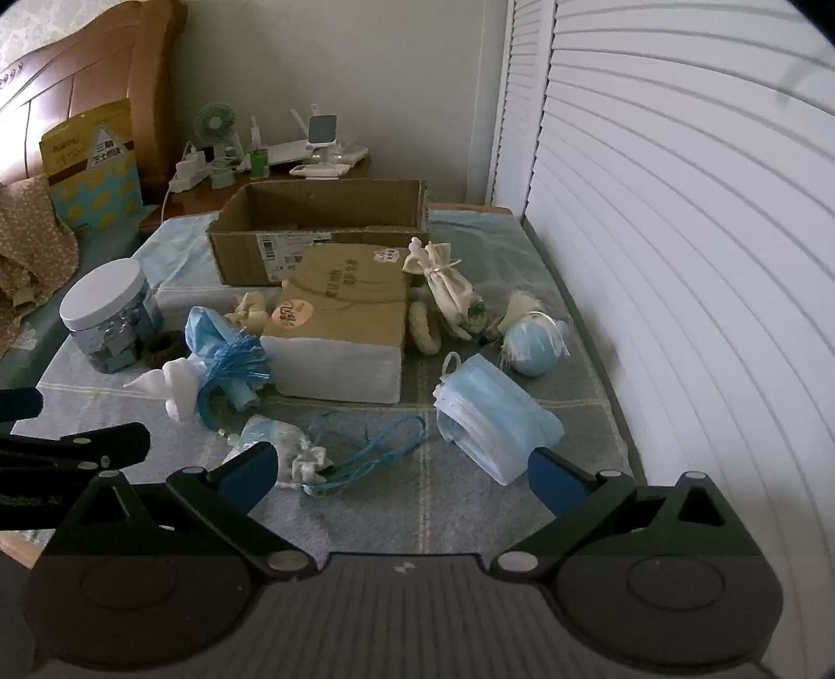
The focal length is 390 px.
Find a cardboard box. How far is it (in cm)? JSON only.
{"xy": [334, 340], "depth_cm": 24.3}
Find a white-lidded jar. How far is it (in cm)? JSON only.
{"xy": [108, 312], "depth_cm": 26.2}
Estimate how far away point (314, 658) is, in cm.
3.5
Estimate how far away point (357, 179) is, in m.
0.429
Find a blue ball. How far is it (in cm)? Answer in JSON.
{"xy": [532, 350], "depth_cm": 27.7}
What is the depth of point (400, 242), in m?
0.347
